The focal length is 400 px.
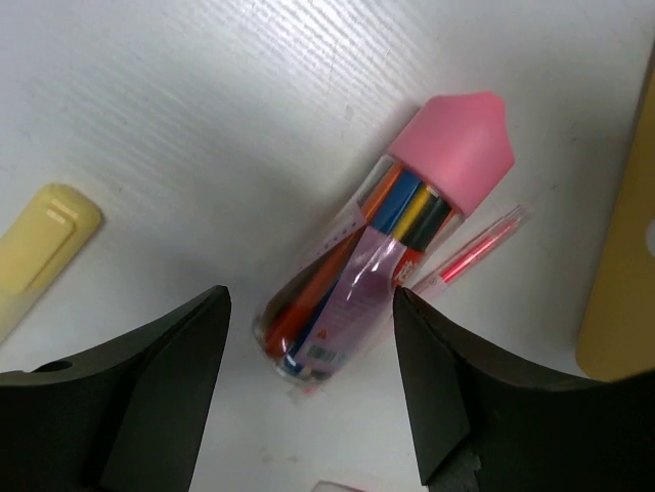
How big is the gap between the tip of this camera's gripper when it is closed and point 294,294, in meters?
0.009

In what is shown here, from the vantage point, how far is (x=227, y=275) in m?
0.19

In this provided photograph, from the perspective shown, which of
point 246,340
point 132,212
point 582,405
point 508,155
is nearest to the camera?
point 582,405

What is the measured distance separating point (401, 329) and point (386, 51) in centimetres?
10.9

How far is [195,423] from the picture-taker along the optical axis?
11.6 cm

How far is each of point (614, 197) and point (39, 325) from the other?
0.933ft

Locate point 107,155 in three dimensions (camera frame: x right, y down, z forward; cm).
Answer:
(-8.8, -3.9, 15.9)

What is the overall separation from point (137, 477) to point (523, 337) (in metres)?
0.21

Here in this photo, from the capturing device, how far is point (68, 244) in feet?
0.52

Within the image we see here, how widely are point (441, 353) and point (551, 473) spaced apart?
40 millimetres

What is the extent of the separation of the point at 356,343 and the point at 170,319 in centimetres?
7.5

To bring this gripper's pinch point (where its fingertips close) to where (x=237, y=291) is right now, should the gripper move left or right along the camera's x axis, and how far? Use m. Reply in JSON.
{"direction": "left", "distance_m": 0.036}

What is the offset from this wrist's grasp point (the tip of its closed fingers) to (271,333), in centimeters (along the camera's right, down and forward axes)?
(-1.6, 1.5, 0.7)

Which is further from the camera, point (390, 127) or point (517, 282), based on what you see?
point (517, 282)

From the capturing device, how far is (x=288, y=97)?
162 mm

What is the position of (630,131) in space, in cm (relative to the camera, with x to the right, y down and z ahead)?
(14.4, -5.7, 18.9)

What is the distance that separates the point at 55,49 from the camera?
0.14 m

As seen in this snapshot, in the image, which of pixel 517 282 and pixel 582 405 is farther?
pixel 517 282

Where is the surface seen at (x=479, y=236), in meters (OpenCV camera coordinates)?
(0.075, -0.008, 0.197)

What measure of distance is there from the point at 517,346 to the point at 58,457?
22.6cm

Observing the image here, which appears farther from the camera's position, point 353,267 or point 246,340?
point 246,340

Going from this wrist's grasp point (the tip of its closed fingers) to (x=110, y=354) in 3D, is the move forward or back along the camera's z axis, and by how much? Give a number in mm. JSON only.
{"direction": "back", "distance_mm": 65}

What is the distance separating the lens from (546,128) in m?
0.18

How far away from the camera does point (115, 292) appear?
18.1 centimetres

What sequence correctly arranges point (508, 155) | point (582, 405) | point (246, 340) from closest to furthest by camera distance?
point (582, 405), point (508, 155), point (246, 340)

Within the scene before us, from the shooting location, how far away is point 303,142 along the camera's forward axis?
0.17 metres

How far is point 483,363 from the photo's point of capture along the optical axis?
8.1cm
